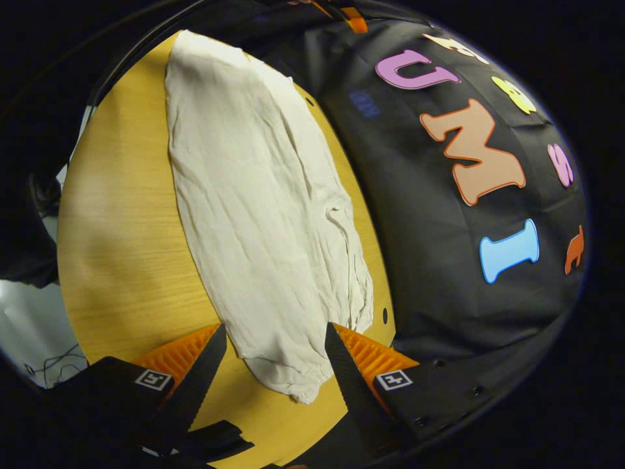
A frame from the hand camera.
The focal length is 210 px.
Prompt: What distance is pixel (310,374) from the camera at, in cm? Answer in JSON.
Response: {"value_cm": 20.4}

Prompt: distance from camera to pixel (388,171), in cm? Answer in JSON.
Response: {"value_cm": 73.3}

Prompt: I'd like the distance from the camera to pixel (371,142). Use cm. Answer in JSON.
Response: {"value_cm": 75.5}

